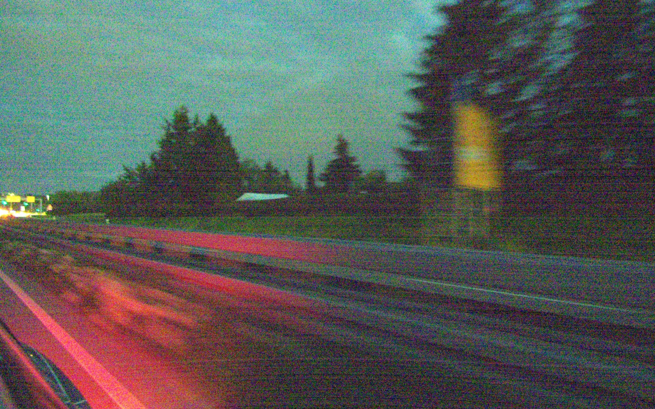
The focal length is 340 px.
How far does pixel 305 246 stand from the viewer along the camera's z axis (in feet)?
58.9

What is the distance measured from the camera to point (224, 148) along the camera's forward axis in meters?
39.2

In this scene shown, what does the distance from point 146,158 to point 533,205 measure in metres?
46.2

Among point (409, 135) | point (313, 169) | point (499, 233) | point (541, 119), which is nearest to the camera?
point (499, 233)

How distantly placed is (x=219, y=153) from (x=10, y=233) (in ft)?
83.3

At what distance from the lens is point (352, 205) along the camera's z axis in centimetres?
2685

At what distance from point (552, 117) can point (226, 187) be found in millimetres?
30709

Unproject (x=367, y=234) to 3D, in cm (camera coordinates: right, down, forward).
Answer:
(239, 162, 1803)

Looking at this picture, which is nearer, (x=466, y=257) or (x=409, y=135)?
(x=466, y=257)

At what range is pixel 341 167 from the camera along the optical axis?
1678 inches

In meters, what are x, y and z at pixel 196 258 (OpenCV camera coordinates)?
(-4.35, 1.84, 11.77)

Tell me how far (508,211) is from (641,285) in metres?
12.7

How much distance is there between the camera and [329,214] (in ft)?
92.9

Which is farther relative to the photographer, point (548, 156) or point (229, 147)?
point (229, 147)

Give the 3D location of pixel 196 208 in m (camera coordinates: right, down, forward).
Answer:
(-15.21, 0.55, 41.06)

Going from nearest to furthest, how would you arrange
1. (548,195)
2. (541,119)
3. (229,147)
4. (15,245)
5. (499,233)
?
(15,245) → (499,233) → (548,195) → (541,119) → (229,147)

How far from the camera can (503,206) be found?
65.7ft

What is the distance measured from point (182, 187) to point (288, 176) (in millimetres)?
24140

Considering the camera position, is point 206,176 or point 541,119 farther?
point 206,176

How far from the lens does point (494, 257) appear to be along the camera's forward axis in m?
12.9

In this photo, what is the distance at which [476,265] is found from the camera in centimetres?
1136

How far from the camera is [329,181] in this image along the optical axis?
44270mm

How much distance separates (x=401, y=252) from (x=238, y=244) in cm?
883
